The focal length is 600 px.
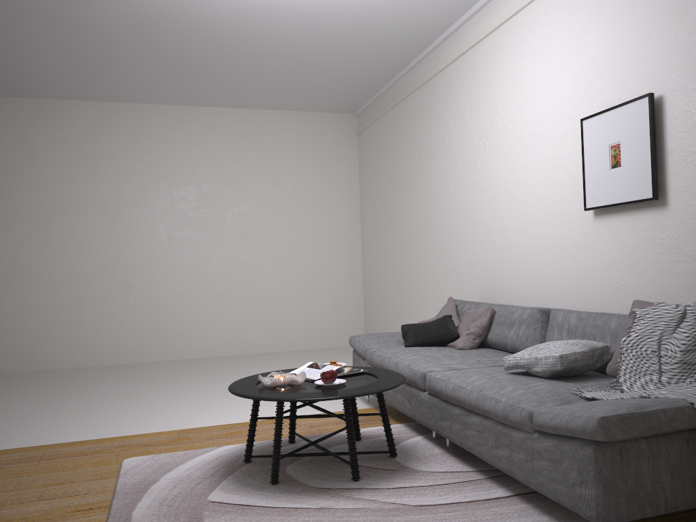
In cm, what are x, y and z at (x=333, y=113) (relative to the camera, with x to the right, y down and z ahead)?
(-53, -204, 828)

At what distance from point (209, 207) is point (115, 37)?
2665mm

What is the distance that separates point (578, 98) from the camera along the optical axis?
388 cm

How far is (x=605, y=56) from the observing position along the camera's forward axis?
363cm

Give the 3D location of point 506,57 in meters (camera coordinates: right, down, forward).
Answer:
(1.04, -1.59, 4.68)

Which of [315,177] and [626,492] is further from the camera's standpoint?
[315,177]

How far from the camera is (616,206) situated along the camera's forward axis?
3582mm

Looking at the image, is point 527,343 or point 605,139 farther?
point 527,343

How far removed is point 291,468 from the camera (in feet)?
10.2

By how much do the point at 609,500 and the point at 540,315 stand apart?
1.75 m

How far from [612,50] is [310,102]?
4.76 metres

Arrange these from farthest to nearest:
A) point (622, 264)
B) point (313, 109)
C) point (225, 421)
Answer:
1. point (313, 109)
2. point (225, 421)
3. point (622, 264)

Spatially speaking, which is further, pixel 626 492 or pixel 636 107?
pixel 636 107

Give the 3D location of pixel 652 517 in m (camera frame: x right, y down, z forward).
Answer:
(1.11, 1.02, 2.40)

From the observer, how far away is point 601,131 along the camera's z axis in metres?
3.59

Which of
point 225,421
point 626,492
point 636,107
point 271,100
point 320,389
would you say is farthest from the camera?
point 271,100

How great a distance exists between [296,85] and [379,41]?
157 cm

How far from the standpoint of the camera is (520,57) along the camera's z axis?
14.8 ft

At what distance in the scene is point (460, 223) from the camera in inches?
217

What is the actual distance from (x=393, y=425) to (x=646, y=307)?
5.86 feet

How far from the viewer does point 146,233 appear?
748 centimetres

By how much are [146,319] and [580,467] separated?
6.37 metres

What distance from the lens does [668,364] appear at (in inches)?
99.6
